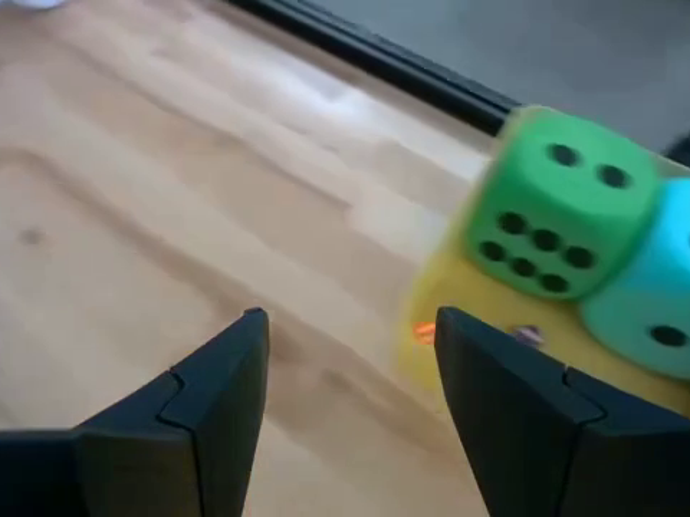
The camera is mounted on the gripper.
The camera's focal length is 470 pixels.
Question: If the green die at column 565, row 208 were pushed a little toward the right edge of the frame, would it get farther from the centre?
Answer: Yes.

Question: Compared with the teal die at column 683, row 313, does the green die at column 565, row 208 have more room between it and the photo's top edge?
Answer: No.

Question: In a copy of this image mirrored top-to-bottom, is the green die at column 565, row 208 to the right or left of the teal die at column 683, row 313?
Answer: Left.

Question: Calling sorted(objects, key=lambda o: o.y) on pixel coordinates with y pointing down, which is first, the teal die at column 683, row 313 or the green die at column 565, row 208?
Answer: The green die.

